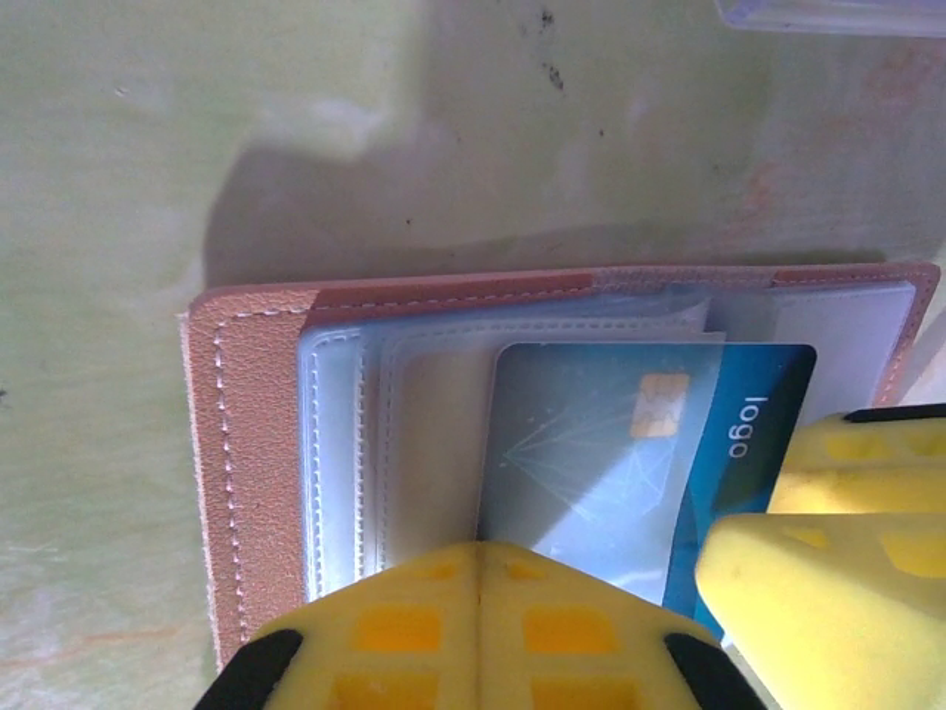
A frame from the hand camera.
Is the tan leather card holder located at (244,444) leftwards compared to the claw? yes
